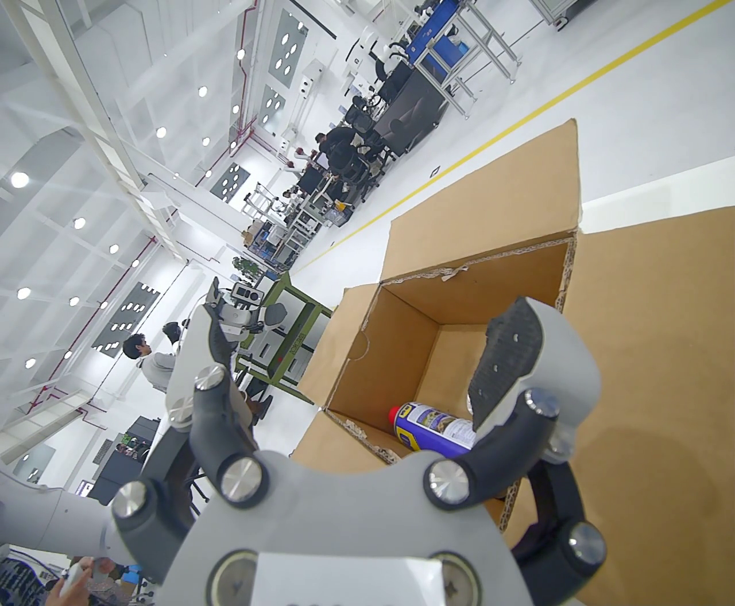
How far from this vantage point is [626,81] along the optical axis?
1263 millimetres

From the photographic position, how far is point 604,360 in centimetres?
15.4

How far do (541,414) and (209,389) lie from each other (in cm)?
8.9

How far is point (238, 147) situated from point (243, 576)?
23.841ft

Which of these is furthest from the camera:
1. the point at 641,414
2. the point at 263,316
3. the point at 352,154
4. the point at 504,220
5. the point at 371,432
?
the point at 352,154

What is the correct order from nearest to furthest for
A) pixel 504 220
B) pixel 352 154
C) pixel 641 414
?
1. pixel 641 414
2. pixel 504 220
3. pixel 352 154

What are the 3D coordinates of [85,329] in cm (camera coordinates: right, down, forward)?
(-561.8, 70.3, 531.9)

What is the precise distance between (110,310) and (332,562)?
7606 mm

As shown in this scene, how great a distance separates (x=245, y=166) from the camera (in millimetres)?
5968

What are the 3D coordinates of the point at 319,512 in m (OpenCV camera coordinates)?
(-0.008, 0.043, 0.052)

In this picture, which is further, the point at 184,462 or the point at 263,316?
the point at 263,316

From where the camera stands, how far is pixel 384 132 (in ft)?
13.174

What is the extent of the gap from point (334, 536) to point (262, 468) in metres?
0.020

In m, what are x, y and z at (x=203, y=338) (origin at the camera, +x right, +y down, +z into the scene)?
(-0.055, 0.016, 0.096)

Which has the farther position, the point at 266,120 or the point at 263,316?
the point at 266,120

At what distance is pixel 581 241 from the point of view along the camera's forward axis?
0.204m

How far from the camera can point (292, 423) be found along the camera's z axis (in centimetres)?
239.4

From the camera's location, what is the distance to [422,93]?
134.51 inches

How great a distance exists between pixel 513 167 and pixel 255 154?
692.0 centimetres

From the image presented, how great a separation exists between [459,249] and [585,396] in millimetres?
274

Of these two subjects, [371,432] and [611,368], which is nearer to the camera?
[611,368]

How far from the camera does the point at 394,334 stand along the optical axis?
0.483 meters

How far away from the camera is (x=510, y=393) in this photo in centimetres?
7.3
